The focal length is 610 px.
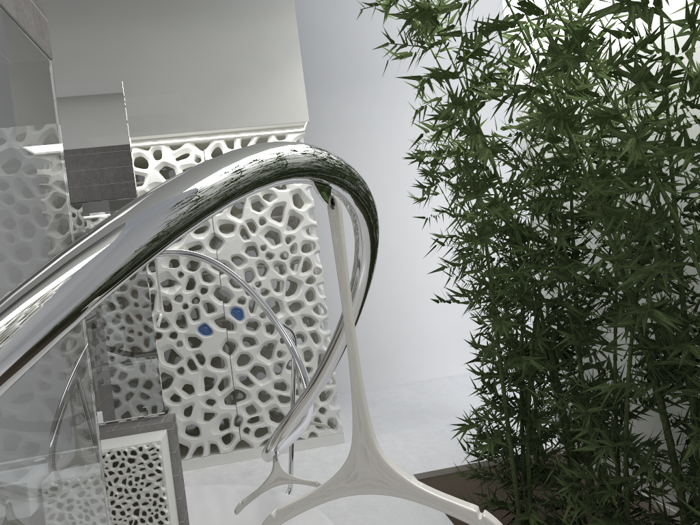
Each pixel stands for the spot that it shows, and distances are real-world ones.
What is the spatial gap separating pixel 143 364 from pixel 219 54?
3.15m

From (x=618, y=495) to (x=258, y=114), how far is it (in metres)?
4.20

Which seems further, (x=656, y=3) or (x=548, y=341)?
(x=548, y=341)

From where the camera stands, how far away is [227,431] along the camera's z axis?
19.1ft

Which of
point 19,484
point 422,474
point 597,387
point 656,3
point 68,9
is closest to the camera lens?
point 19,484

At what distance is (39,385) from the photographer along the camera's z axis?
4.96ft

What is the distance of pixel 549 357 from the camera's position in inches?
141

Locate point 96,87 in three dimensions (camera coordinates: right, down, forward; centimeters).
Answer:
(-149, -103, 356)

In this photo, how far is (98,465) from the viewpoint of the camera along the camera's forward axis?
75.7 inches

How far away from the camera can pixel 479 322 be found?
188 inches

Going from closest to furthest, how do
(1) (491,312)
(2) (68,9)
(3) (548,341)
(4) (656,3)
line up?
(4) (656,3), (1) (491,312), (3) (548,341), (2) (68,9)

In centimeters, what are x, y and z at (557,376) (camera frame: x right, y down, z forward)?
(123, 67, 358)

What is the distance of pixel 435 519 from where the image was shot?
404 cm

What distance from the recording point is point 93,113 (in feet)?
11.6

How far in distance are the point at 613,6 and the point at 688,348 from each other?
1371 millimetres

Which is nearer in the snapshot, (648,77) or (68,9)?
(648,77)

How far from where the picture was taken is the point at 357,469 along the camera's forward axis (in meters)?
0.99

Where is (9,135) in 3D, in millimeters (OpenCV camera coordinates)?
(-855, -319, 1525)

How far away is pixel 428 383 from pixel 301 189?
3593mm

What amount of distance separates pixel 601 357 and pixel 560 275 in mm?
1541

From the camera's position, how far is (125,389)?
11.6ft

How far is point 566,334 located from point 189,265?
5.89 meters
